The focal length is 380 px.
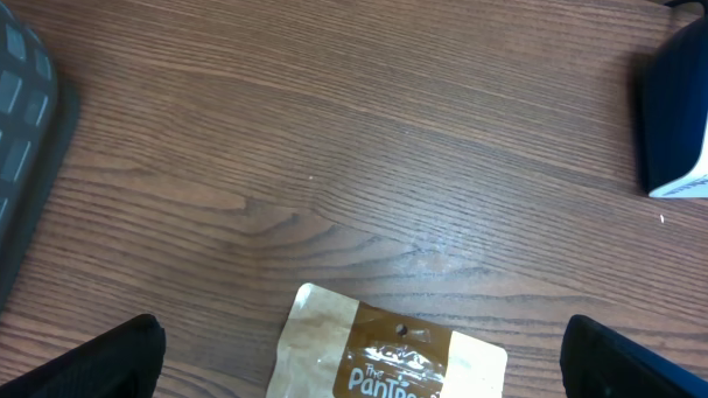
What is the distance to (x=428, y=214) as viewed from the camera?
0.930ft

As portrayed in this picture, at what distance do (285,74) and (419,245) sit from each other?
167 millimetres

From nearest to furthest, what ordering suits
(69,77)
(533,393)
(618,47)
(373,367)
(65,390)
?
(65,390) → (373,367) → (533,393) → (69,77) → (618,47)

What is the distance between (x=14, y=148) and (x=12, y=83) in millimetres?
38

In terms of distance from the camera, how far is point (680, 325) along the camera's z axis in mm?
277

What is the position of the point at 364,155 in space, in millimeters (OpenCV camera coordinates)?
(8, -33, 289)

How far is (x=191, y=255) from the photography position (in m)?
0.273

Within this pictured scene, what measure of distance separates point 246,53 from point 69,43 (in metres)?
0.137

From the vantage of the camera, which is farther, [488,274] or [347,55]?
[347,55]

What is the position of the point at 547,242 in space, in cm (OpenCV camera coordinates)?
(14.6, 3.3, 28.3)

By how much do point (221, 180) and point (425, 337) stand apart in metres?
0.185

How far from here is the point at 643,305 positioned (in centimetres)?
27.8

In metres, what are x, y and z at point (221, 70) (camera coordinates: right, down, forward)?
(-0.103, -0.100, 0.295)

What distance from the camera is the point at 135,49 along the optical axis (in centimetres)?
29.5

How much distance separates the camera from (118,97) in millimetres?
289

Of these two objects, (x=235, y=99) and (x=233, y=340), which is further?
(x=235, y=99)

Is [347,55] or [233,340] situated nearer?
[233,340]

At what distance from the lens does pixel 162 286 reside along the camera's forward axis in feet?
0.881

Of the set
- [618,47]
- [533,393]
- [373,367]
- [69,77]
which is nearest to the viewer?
[373,367]

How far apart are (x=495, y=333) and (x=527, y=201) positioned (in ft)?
0.333

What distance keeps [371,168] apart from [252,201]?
0.092 m

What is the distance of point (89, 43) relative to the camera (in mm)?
295

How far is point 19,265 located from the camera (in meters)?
0.265
